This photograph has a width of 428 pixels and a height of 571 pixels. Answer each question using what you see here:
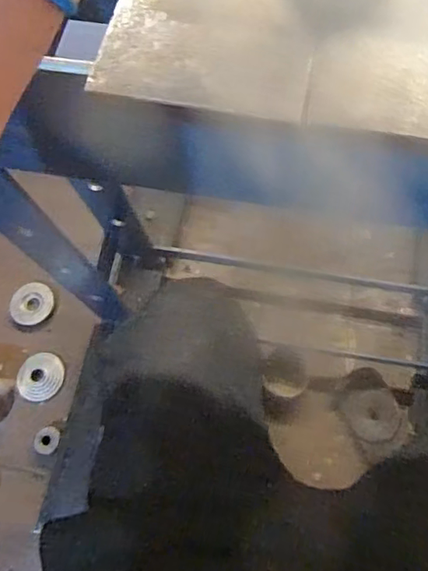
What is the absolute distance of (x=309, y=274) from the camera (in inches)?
38.63

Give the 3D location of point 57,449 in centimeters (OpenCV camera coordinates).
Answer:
(-23.5, 24.3, 90.6)

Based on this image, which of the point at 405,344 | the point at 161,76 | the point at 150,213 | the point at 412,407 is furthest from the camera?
the point at 150,213

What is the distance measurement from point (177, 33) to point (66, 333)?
0.777 m

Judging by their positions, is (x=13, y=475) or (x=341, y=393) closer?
(x=341, y=393)

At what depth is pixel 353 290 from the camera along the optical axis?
3.125 ft

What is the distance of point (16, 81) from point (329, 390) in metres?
0.747

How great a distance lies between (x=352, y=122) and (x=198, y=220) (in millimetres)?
838

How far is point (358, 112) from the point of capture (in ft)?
0.720

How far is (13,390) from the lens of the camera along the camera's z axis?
0.959 meters

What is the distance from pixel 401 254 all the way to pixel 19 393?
0.677 m

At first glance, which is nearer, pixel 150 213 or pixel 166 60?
pixel 166 60

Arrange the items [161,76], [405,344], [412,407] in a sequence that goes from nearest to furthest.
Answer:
[161,76]
[412,407]
[405,344]

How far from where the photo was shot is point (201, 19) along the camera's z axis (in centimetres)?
24.8

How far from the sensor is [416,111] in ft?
0.723

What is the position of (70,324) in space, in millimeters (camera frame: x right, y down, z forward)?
(-239, 60, 965)

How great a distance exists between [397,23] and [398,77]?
0.104ft

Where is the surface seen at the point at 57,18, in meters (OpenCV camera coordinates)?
(-0.054, -0.093, 0.181)

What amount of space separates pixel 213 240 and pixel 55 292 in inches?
11.43

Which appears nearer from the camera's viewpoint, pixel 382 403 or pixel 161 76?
pixel 161 76

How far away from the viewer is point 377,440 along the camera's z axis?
2.691 ft

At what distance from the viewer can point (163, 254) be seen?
2.943 ft

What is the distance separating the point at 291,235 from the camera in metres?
1.019
